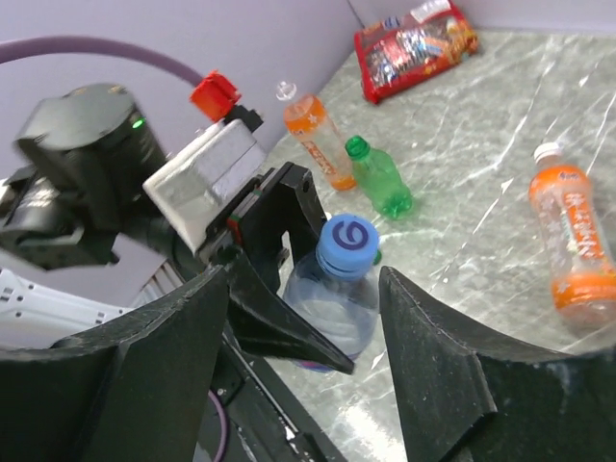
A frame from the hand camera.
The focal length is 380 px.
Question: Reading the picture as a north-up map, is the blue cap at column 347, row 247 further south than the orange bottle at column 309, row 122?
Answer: yes

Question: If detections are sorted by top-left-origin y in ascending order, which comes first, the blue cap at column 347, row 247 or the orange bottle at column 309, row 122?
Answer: the orange bottle

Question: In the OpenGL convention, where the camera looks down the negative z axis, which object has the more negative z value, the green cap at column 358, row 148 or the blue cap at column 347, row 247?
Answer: the green cap

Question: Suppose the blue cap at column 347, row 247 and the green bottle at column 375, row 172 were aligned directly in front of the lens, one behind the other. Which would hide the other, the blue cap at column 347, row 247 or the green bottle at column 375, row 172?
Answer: the blue cap

